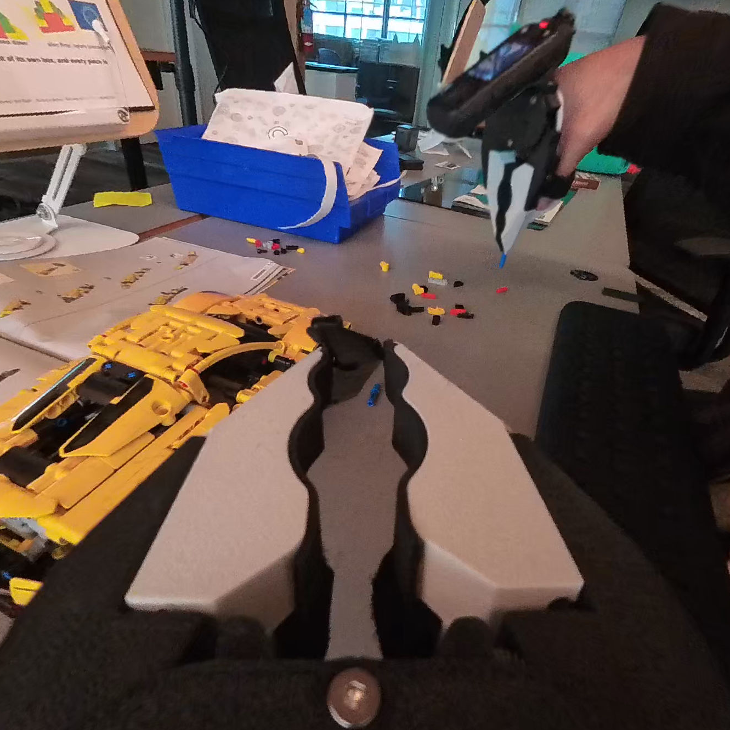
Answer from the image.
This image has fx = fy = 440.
What is the distance between the camera and the open instruction booklet at pixel 78,297, in meters? Reply in plain English. Answer: I'd say 0.397 metres.
What is the distance between the camera and the yellow model car at pixel 90,433, in meters? Reply in plain English. Answer: It's roughly 0.200 metres from the lens.
How far away from the viewer does the spot at 182,676 sit, in meters? Reply in plain English. Answer: 0.049 metres.
I'm trying to figure out if the stand at pixel 4,135 or the spot at 707,439 is closer to the camera. Which? Reply in plain English. Answer: The spot at 707,439 is closest.
